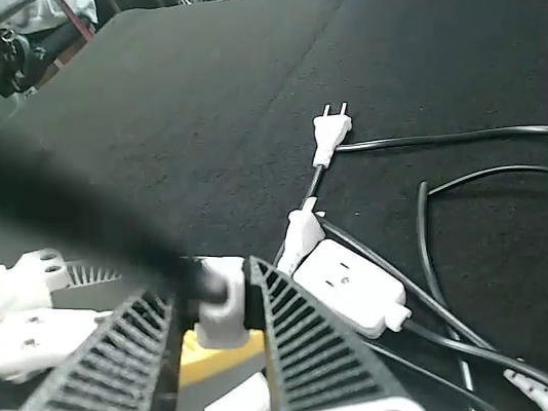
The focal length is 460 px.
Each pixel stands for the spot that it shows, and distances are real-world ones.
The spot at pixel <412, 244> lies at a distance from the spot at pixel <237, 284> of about 18 cm.
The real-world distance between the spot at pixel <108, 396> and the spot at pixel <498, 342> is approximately 20 cm.
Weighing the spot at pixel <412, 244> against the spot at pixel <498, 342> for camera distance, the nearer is the spot at pixel <498, 342>.
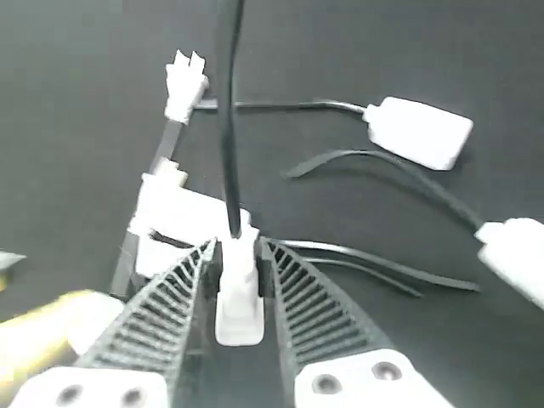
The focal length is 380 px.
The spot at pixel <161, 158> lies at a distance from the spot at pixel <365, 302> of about 17 cm.
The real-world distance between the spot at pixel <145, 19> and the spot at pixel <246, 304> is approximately 28 cm.
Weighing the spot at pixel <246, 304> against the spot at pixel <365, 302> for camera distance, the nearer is the spot at pixel <246, 304>.
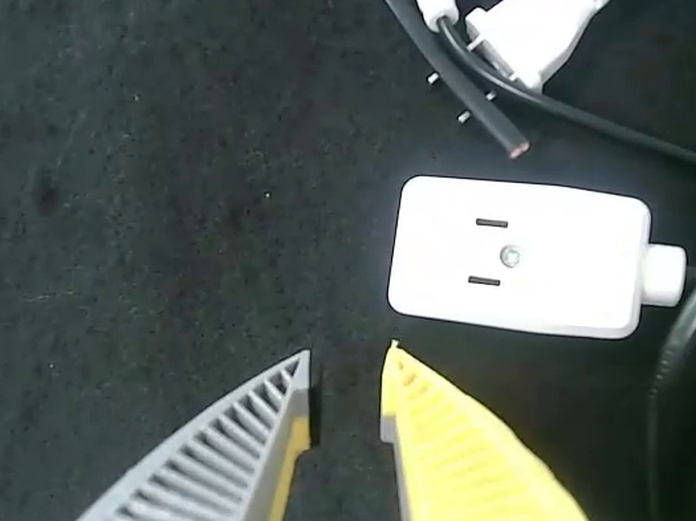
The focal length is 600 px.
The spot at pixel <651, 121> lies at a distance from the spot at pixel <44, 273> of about 17 cm.
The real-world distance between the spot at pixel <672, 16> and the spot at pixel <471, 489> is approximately 12 cm.
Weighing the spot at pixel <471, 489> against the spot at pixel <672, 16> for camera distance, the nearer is the spot at pixel <471, 489>.
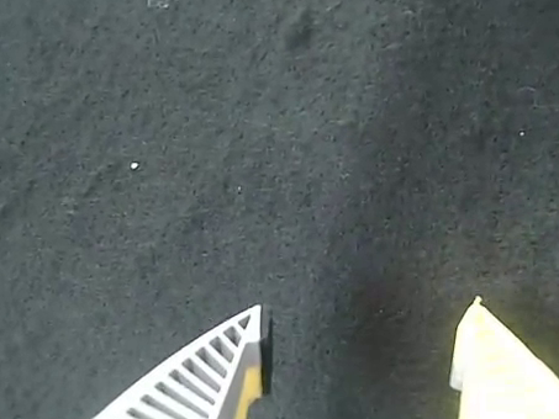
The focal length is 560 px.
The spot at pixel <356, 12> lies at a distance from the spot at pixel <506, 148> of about 6 cm.
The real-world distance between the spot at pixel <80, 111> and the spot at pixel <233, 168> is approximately 6 cm.
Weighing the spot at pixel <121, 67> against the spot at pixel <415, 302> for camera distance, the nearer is the spot at pixel <415, 302>.
